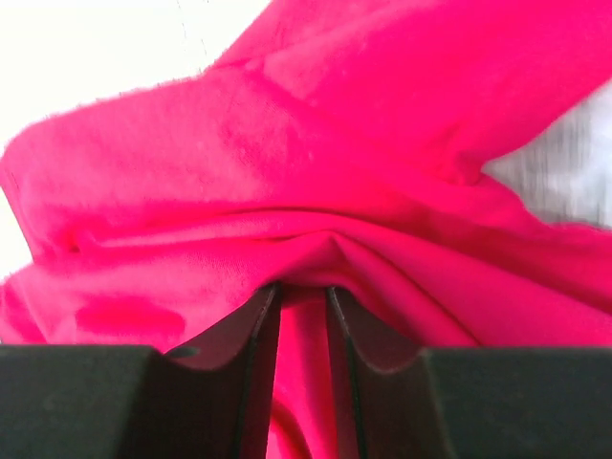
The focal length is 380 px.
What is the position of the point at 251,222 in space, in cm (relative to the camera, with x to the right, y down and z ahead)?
(-2.1, -0.4, 14.4)

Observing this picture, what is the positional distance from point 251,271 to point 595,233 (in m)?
0.108

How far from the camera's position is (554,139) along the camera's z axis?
0.340 ft

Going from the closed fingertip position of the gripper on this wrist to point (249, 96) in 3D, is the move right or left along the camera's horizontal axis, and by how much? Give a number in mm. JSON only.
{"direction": "left", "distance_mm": 20}

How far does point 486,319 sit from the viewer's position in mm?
111

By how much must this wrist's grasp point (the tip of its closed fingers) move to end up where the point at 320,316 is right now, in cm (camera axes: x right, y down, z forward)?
(0.7, 1.2, -0.6)

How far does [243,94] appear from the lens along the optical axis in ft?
0.466

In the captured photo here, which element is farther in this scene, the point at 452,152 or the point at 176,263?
the point at 176,263

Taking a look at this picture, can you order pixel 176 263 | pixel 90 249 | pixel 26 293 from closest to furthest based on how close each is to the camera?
pixel 176 263
pixel 90 249
pixel 26 293

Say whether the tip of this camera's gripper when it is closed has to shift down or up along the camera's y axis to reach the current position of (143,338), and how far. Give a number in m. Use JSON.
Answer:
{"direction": "down", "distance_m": 0.031}

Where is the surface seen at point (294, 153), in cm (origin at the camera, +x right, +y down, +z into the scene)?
(-0.4, -2.8, 13.3)

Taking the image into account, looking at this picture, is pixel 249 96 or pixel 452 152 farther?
pixel 249 96

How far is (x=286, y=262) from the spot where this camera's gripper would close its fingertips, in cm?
1.7

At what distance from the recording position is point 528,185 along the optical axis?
10.9 cm

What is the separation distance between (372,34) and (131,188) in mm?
124

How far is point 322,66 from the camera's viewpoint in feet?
0.411

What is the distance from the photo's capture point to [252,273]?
14.3 cm

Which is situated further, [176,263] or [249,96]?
[176,263]

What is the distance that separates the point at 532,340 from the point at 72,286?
20.5 centimetres

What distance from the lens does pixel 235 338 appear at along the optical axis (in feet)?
0.272

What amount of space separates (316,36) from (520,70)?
0.216 feet

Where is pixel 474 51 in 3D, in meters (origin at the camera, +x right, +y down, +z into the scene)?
(0.047, -0.052, 0.105)

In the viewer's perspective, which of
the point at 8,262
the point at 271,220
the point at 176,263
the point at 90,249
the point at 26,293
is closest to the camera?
the point at 271,220

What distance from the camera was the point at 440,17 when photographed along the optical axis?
0.105 meters

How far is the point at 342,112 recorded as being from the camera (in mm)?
126

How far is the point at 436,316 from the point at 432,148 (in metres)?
0.053

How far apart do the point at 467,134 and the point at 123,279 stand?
0.521ft
